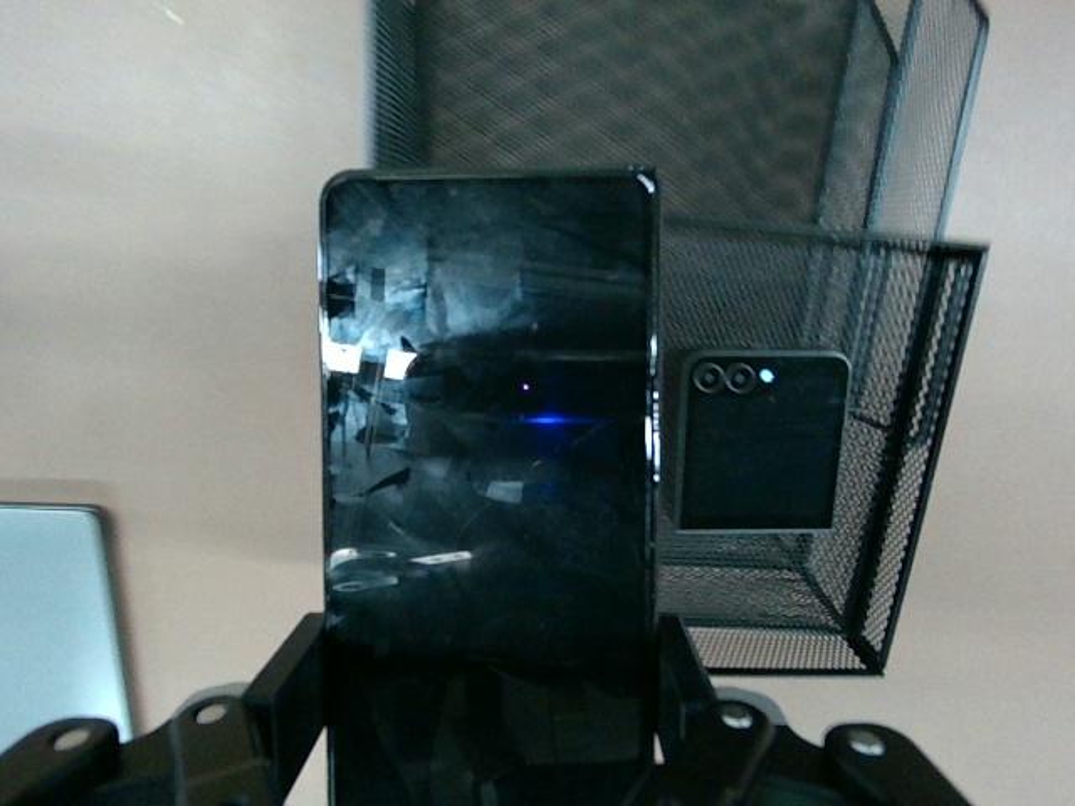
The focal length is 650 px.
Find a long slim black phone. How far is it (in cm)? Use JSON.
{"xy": [487, 301], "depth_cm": 13.8}
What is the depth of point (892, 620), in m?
0.301
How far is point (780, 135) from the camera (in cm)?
38.2
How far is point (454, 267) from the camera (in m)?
0.138
